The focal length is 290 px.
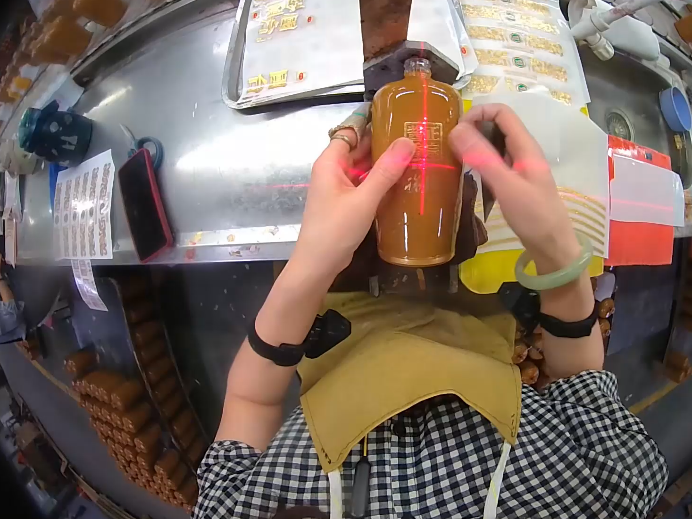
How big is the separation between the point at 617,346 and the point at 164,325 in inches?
84.39

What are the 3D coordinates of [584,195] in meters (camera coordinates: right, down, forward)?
(0.332, -0.088, 0.300)

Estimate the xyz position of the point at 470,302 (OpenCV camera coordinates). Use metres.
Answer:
(0.204, 0.074, 0.446)

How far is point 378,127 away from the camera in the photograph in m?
0.231

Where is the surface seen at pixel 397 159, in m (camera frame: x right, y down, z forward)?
(0.036, -0.072, 0.199)

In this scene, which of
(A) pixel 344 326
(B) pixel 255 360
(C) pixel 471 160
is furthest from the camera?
(A) pixel 344 326

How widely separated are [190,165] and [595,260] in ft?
2.021

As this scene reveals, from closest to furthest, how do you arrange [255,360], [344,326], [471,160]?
[471,160] → [255,360] → [344,326]

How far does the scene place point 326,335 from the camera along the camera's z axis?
1.004 ft

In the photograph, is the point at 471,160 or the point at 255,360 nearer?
the point at 471,160

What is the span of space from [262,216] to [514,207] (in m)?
0.298

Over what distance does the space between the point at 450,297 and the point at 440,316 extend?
0.232 feet

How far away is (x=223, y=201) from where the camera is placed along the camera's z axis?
14.62 inches

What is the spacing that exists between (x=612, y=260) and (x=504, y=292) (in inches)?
9.76

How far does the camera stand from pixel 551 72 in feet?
0.931

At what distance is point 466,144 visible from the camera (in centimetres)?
17.4

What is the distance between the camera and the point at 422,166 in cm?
21.3

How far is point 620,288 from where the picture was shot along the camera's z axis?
33.79 inches

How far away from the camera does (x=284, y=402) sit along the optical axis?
13.16 inches

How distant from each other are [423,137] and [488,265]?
0.206m

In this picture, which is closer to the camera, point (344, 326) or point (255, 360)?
point (255, 360)

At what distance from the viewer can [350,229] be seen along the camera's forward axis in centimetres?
21.2
